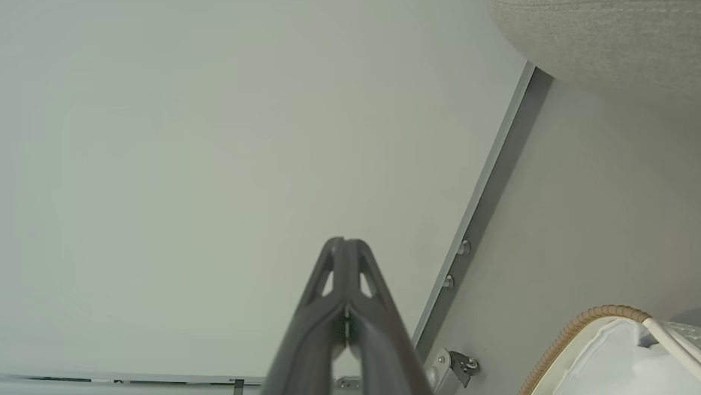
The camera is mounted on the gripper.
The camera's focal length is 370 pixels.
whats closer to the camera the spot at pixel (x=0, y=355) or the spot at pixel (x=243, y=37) the spot at pixel (x=243, y=37)
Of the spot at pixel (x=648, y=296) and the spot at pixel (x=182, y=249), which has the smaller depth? the spot at pixel (x=648, y=296)
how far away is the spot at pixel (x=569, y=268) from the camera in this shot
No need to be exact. 58 cm
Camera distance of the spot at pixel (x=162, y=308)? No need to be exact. 71 cm
